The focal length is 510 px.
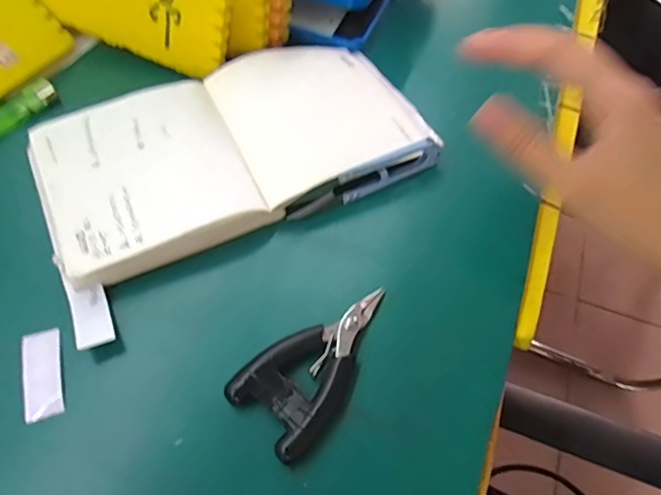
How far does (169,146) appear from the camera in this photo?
319 millimetres

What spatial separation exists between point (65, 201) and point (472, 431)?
260mm

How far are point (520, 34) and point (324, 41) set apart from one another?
0.177 metres

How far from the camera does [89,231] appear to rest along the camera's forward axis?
28.4 cm

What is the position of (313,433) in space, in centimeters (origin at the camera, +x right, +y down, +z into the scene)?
(-0.8, 9.0, 24.4)

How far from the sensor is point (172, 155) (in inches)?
12.43

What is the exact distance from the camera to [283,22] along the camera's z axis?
15.39 inches

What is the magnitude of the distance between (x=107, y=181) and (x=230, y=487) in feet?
0.613

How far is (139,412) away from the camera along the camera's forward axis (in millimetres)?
256

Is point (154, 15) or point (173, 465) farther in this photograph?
point (154, 15)

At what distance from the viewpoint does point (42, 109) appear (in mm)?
354

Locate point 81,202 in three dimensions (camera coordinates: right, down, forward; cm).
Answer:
(-14.5, -2.6, 29.6)

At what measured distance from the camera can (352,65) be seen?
380mm

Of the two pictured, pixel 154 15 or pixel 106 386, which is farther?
pixel 154 15

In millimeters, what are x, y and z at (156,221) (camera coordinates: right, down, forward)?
(-99, -15, 288)

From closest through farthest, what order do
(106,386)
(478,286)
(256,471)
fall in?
(256,471) → (106,386) → (478,286)

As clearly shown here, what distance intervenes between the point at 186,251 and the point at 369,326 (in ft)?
0.368

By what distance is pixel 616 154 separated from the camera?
9.20 inches

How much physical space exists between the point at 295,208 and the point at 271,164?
0.036m

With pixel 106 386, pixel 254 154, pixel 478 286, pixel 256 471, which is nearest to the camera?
pixel 256 471

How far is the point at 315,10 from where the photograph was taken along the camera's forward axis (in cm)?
41.1

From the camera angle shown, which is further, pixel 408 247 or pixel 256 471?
pixel 408 247

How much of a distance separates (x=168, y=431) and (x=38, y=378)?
0.073m
